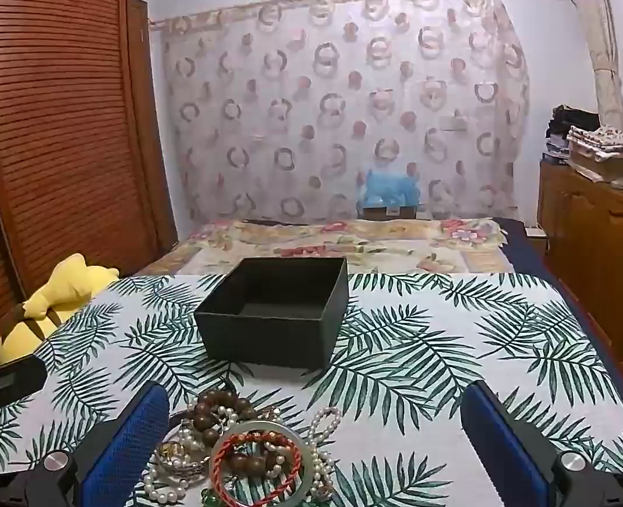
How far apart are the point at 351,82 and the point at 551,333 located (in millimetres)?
2020

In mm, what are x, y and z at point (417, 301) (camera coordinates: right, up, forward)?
(125, -55, 407)

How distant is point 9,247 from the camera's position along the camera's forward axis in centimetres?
75.3

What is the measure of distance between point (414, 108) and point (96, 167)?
172.8 centimetres

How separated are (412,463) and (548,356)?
0.18 metres

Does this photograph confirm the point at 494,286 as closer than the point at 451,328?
No

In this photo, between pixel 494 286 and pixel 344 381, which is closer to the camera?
pixel 344 381

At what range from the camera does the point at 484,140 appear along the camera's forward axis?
1.91 meters

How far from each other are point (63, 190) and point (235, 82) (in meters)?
1.47

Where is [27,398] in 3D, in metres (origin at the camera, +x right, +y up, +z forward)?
(-0.331, -0.157, 0.292)

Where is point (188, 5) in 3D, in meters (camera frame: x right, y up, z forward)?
(-0.834, 1.725, 1.931)

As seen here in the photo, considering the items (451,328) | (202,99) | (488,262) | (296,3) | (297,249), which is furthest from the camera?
(202,99)

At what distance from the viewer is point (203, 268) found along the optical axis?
49.89 inches

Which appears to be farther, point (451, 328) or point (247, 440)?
point (451, 328)

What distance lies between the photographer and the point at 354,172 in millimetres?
2197

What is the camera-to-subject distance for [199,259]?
1.33 metres

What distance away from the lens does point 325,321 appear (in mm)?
306

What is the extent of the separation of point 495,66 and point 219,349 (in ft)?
7.25

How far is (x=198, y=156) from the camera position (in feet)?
7.63

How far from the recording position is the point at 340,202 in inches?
89.60

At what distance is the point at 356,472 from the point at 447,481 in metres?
0.06

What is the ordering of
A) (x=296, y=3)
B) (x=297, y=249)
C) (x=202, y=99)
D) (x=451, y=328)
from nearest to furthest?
1. (x=451, y=328)
2. (x=297, y=249)
3. (x=296, y=3)
4. (x=202, y=99)

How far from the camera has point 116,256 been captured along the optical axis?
1240 millimetres
